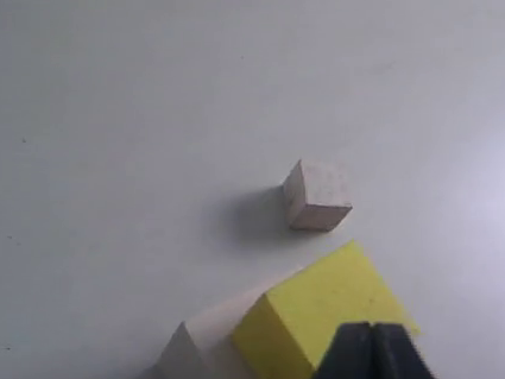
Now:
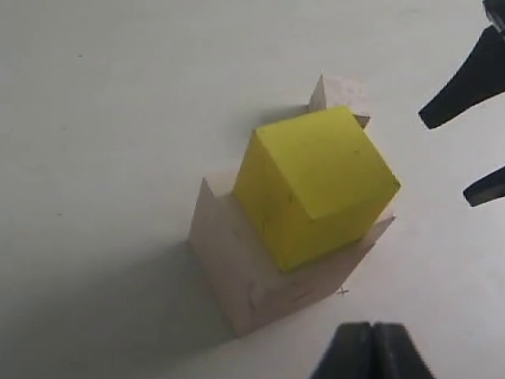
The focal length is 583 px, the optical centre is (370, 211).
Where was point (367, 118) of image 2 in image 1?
[349, 208]
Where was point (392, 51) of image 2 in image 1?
[367, 116]
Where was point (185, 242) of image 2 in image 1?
[155, 370]
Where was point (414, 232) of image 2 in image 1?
hidden
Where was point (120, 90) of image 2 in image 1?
[73, 186]
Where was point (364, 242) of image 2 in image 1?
out of view
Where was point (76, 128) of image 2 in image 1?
[23, 239]
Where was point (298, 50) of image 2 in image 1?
[270, 121]
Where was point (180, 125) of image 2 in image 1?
[143, 223]
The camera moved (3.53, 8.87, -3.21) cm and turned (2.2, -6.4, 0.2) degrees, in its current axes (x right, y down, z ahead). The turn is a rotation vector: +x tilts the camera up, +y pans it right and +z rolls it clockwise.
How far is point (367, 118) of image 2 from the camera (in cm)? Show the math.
Match in image 1: (349, 208)
Lens distortion: small
Without the rotation = (349, 208) rotated by (-2.2, 6.4, -0.2) degrees = (414, 230)
Shift in y = 230 - 118 = 112 px
Pixels from centre = 230 - 211 = 19 px
Depth = (focal length · move down - pixels from centre · move ahead) / shift = (583 · 8.87 - 19 · (-3.21)) / 112 = (5171.21 - (-60.99)) / 112 = 5232.2 / 112 = 46.7 cm
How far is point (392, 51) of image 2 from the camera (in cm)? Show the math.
Match in image 1: (367, 116)
Lens distortion: small
Without the rotation = (367, 116) rotated by (-2.2, 6.4, -0.2) degrees = (432, 138)
Shift in y = 138 - 51 = 87 px
Pixels from centre = 138 - 211 = -73 px
Depth = (focal length · move down - pixels from centre · move ahead) / shift = (583 · 8.87 - (-73) · (-3.21)) / 87 = (5171.21 - 234.33) / 87 = 4936.88 / 87 = 56.7 cm
